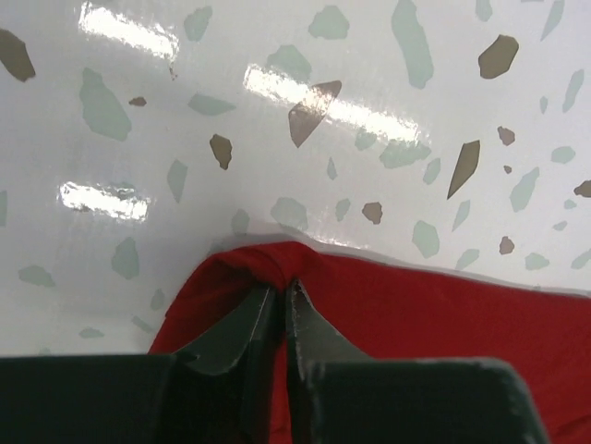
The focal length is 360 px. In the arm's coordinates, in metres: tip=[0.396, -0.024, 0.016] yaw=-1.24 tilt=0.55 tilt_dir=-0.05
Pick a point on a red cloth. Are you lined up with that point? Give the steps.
Red cloth: at (394, 312)
Going straight down, the gripper lands at: (279, 278)
Error right in the picture ≈ 0.055 m
Error up in the picture ≈ -0.023 m
Picture right, in the arm's axes = (cos(yaw), sin(yaw)) = (cos(-1.24), sin(-1.24)) = (0.325, -0.946)
Picture up, in the arm's axes = (-sin(yaw), cos(yaw)) = (0.946, 0.325)
Move = error right * picture right + error up * picture up = 0.055 * (0.325, -0.946) + (-0.023) * (0.946, 0.325) = (-0.004, -0.060) m
Target = tip + move = (0.396, -0.024) + (-0.004, -0.060) = (0.392, -0.084) m
Distance to move = sqrt((-0.004)^2 + (-0.060)^2) = 0.060 m
Lined up (within 0.02 m)? 0.060 >= 0.02, so no
